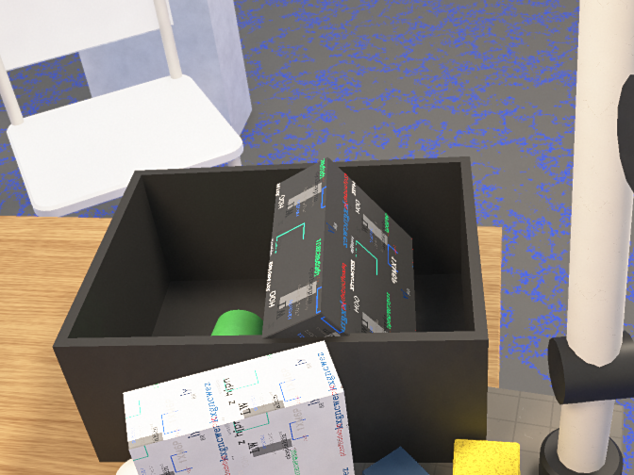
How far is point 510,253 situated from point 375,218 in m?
1.276

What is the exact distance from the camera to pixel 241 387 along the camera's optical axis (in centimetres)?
68.2

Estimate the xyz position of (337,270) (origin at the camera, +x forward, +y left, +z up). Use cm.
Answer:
(79.5, -1.9, -3.0)

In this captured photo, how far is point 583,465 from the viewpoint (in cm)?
77.6

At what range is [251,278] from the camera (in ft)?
3.635

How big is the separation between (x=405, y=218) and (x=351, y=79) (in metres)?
1.990

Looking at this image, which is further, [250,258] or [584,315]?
[250,258]

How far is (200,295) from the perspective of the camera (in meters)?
1.093

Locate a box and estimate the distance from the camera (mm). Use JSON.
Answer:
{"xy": [336, 261], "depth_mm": 800}

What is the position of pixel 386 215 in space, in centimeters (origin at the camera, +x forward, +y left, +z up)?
(93.1, -7.6, 2.4)

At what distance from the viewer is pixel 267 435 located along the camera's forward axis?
0.675m

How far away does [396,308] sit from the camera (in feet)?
2.826

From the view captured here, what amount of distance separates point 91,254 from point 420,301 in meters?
0.469

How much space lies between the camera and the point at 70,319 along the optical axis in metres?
0.825

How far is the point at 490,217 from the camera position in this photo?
7.347 ft

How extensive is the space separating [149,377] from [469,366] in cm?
30.0

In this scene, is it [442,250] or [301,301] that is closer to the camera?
[301,301]
